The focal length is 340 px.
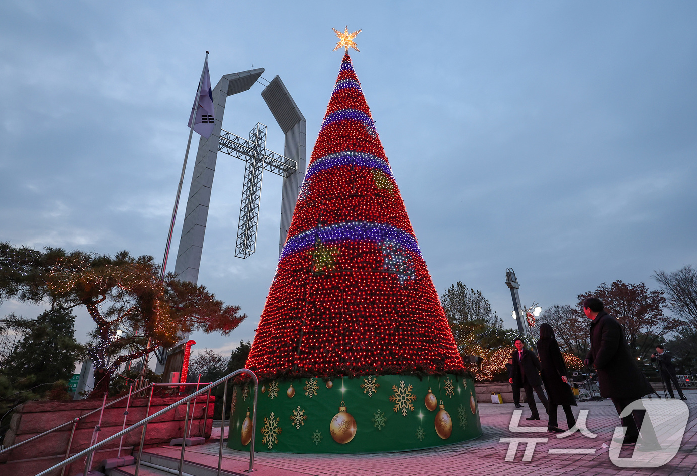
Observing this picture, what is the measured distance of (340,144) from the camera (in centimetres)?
791

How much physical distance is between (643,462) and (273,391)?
15.3 feet

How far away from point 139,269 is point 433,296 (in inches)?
346

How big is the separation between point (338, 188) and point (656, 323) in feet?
95.9

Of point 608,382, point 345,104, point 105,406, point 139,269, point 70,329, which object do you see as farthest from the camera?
point 70,329

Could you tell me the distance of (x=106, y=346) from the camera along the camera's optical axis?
895 cm

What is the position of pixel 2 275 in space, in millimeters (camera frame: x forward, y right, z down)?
(9264, -9399, 1008)

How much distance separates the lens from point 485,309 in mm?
30227

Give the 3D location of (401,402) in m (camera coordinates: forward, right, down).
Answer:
(5.32, 0.83, 2.56)

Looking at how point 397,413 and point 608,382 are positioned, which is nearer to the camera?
point 608,382

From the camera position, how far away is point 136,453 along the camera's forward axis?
6802 mm

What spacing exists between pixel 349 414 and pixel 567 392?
341 cm

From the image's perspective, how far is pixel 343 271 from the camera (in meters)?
6.33

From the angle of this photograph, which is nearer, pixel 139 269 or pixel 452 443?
pixel 452 443

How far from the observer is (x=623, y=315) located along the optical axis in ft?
83.3

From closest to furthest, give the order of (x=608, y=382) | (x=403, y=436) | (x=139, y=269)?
(x=608, y=382)
(x=403, y=436)
(x=139, y=269)

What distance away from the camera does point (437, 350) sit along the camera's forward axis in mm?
6087

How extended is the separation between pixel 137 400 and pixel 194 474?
4255mm

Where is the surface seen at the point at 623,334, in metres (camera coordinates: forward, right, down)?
(3.80, 3.06, 1.07)

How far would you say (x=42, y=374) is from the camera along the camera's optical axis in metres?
17.6

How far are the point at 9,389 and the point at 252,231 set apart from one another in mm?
18243

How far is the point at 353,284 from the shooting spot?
618 centimetres

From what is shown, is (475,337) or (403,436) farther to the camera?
(475,337)
